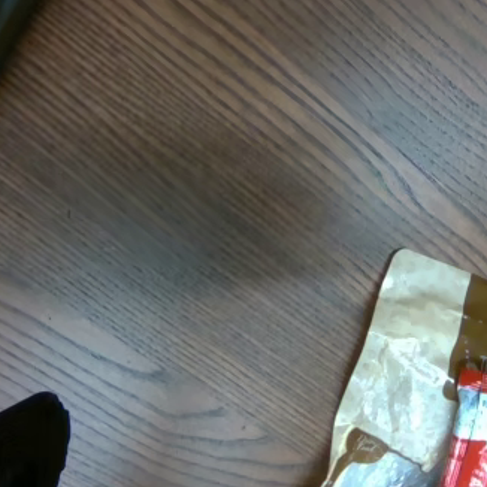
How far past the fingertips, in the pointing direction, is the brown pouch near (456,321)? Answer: Approx. 14 centimetres.
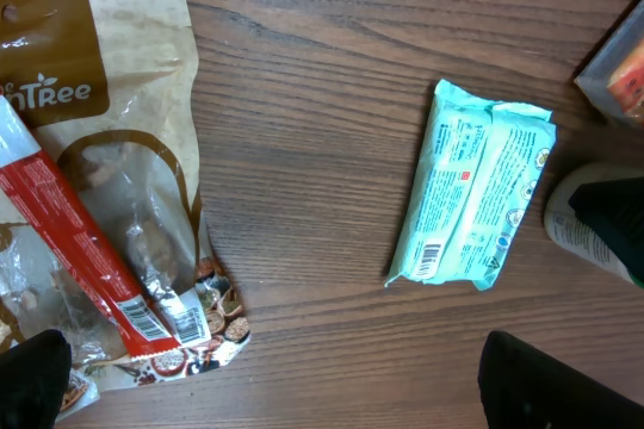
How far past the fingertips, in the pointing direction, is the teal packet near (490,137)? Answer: Approx. 14 centimetres.
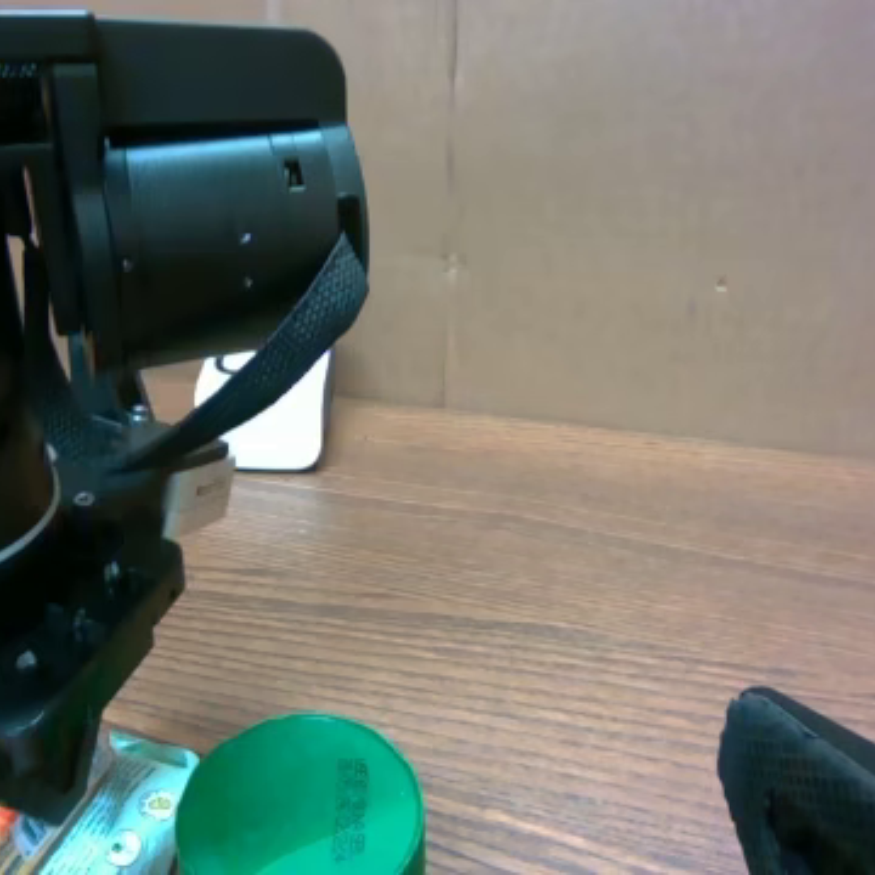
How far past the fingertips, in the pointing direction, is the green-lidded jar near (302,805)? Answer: Approx. 7 centimetres.
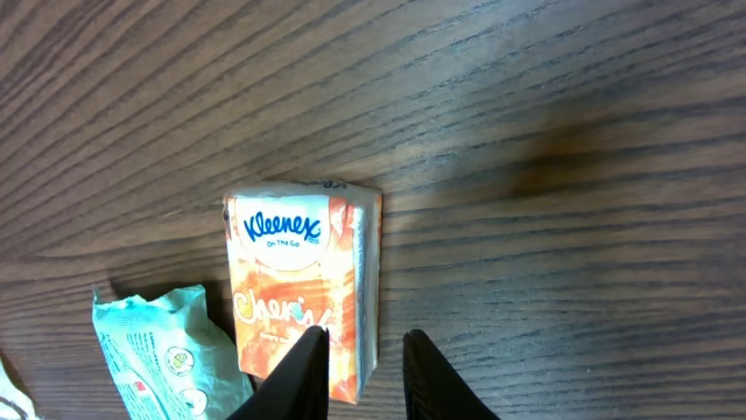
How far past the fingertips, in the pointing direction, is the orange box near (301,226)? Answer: Approx. 3 centimetres.
